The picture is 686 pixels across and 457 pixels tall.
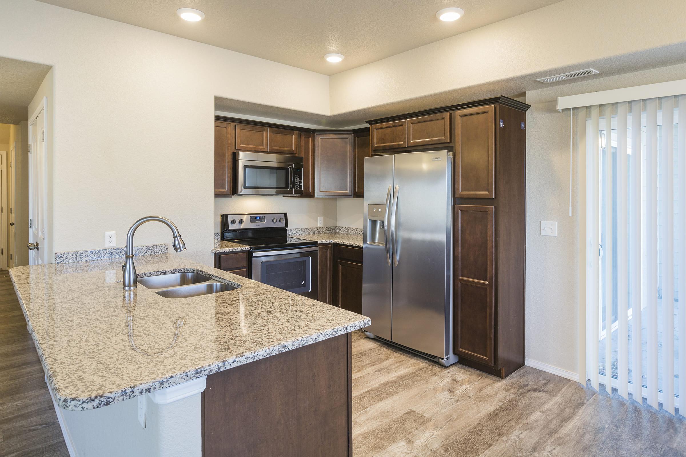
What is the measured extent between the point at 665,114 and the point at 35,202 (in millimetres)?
4843

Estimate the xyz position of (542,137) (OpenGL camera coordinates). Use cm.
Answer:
(153, 69, -318)

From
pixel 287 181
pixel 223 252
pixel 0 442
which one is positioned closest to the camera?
pixel 0 442

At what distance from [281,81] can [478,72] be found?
180cm

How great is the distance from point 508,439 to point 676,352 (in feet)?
4.13

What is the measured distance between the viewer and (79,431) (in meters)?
2.00

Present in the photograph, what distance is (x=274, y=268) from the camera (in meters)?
3.92

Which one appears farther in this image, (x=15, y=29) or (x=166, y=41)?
(x=166, y=41)

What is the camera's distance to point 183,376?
104cm

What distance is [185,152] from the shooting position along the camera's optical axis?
3320 mm

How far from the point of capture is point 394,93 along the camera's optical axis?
3.65 metres

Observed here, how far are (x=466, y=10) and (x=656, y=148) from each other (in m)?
1.49

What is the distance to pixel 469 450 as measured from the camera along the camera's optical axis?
219 cm

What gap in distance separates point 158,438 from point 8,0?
9.49 ft

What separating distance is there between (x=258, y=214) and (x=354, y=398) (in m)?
2.39

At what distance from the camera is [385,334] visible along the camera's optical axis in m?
3.72

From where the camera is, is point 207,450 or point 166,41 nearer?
point 207,450

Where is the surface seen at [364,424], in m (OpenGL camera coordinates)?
(0.13, -1.15, -2.45)

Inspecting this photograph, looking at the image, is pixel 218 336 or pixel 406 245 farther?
pixel 406 245

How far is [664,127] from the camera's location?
8.37 feet

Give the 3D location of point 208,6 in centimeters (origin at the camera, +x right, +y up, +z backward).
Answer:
(-89, 147, -274)

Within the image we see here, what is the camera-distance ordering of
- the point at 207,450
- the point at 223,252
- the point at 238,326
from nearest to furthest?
the point at 207,450, the point at 238,326, the point at 223,252

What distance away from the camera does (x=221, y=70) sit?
351 centimetres
